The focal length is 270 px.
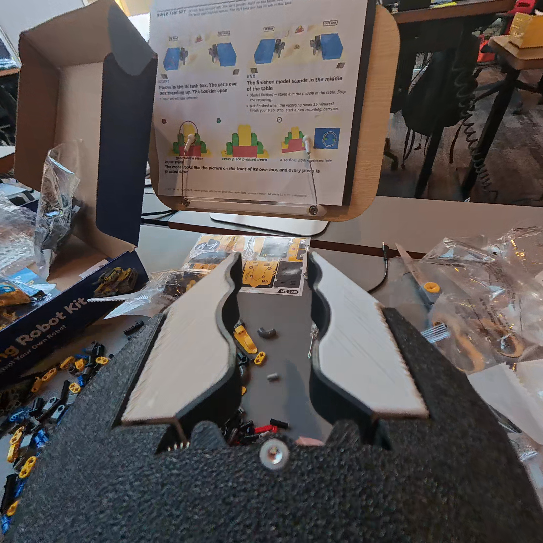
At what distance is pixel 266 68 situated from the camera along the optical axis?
0.349 metres

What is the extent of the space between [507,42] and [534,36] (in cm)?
20.9

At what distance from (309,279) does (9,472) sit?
32.0cm

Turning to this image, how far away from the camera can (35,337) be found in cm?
30.3

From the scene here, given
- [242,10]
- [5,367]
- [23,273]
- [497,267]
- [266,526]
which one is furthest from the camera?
[23,273]

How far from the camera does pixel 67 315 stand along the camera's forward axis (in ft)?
1.058

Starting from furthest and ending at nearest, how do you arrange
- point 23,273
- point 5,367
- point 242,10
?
point 23,273, point 242,10, point 5,367

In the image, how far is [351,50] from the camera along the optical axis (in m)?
0.318

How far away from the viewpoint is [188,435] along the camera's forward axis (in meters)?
0.063

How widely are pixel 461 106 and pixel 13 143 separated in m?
4.238

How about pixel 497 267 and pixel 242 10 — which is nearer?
pixel 497 267

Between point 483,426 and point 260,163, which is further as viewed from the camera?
point 260,163

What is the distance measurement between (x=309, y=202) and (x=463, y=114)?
4.821 ft

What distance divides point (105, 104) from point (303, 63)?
229 millimetres

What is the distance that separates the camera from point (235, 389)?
71 mm

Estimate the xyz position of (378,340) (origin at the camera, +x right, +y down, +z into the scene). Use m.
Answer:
(0.033, 0.022, 0.081)

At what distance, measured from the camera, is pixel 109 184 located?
319 mm

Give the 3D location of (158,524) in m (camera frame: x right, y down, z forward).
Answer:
(-0.018, 0.040, 0.042)

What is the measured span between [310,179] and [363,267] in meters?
0.139

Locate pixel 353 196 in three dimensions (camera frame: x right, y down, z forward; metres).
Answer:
(0.108, -0.097, 0.353)

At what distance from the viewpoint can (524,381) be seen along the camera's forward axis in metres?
0.176

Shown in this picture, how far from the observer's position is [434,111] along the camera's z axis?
154.0 cm

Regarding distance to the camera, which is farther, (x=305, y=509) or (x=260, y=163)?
(x=260, y=163)
